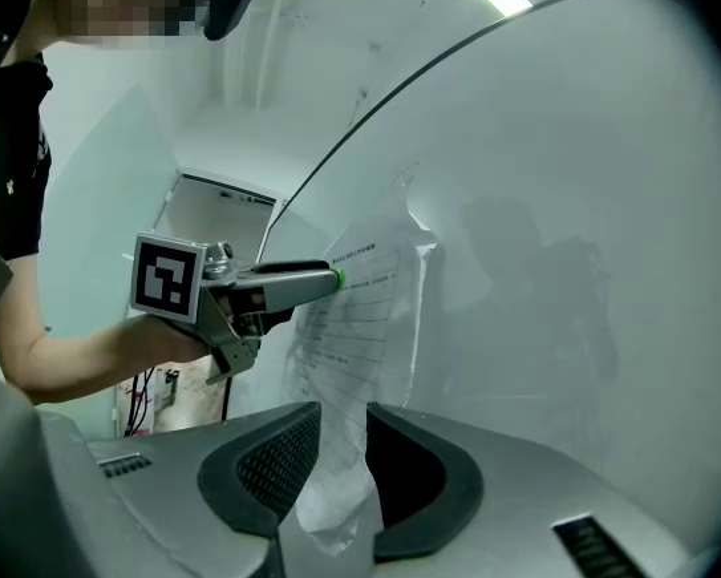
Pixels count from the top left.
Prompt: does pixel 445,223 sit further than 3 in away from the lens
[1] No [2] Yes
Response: 2

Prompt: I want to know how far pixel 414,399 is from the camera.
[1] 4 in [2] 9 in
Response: 1

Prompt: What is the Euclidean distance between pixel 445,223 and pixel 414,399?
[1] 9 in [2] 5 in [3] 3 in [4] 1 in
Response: 2

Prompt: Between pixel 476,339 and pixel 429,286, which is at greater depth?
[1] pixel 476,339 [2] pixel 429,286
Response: 2

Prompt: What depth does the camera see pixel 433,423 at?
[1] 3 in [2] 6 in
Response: 1

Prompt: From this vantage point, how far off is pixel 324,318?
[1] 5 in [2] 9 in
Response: 2

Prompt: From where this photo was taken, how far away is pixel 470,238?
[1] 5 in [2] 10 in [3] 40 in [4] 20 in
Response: 1

